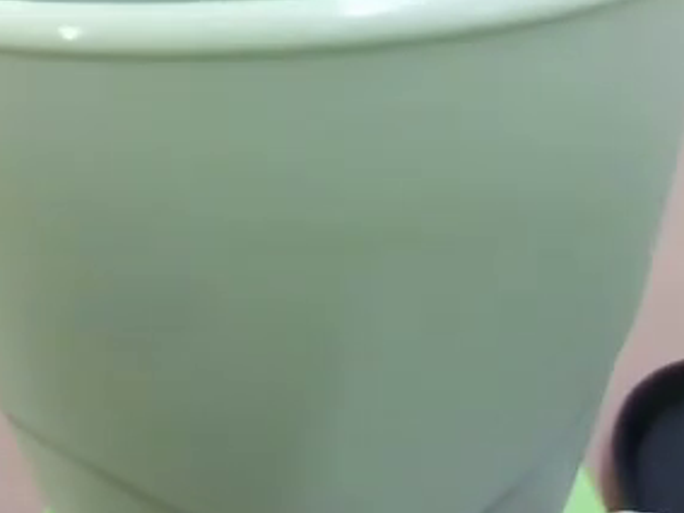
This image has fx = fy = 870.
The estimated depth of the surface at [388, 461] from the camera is 7 centimeters.
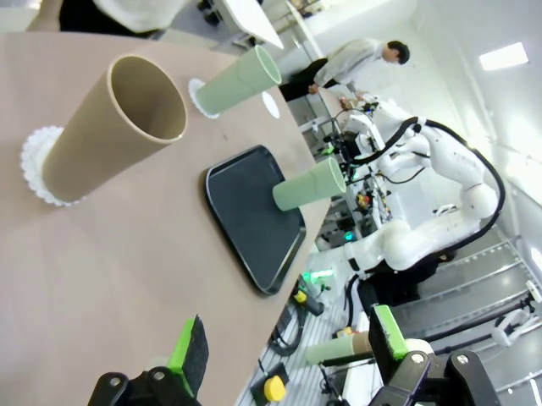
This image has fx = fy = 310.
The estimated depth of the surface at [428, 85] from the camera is 416 centimeters.
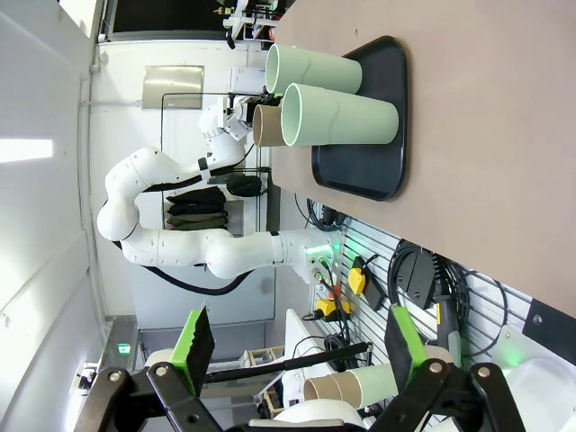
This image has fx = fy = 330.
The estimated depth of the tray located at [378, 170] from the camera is 52 centimeters.
